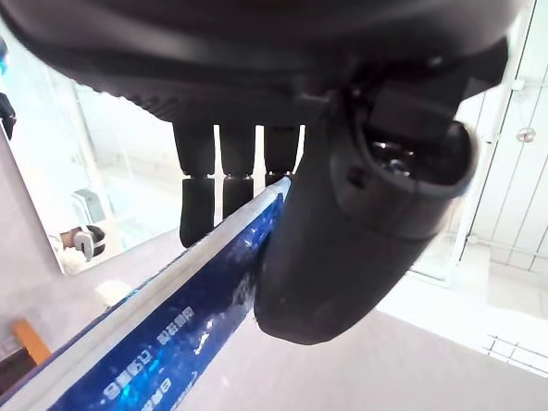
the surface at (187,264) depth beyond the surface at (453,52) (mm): 27
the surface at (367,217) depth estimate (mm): 57
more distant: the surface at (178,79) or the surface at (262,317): surface at (262,317)
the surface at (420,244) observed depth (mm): 61
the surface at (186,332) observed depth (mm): 68
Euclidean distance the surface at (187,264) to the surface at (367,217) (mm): 47
